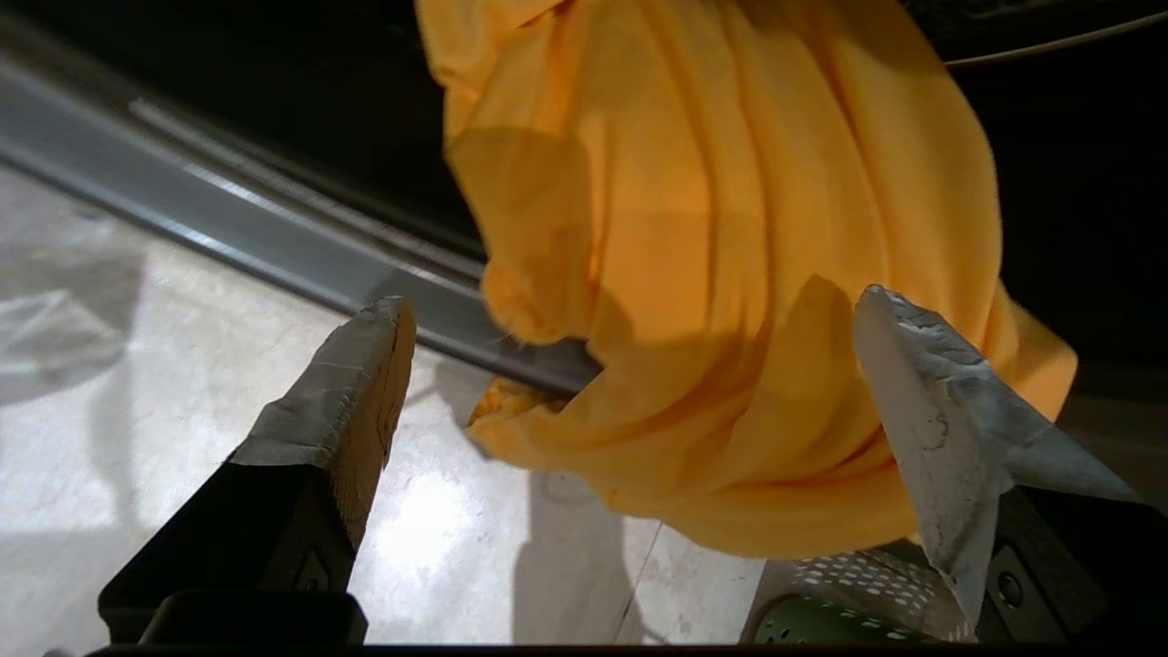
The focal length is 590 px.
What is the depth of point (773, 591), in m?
0.63
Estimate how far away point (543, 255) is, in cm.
17.2
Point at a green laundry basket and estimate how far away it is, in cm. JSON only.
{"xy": [802, 629], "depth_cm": 58.8}
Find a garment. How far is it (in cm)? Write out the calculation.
Location: (711, 229)
Opposite edges: (484, 294), (1001, 232)
Apparent size = √((1001 − 484)² + (294 − 232)²) = 521 px
Physical size ≈ 14.2 cm
Depth = focal length × physical size / apparent size = 590 × 14.2 / 521 = 16.1 cm
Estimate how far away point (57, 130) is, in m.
0.23
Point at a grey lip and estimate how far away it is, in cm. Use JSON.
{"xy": [273, 237], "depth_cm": 26.2}
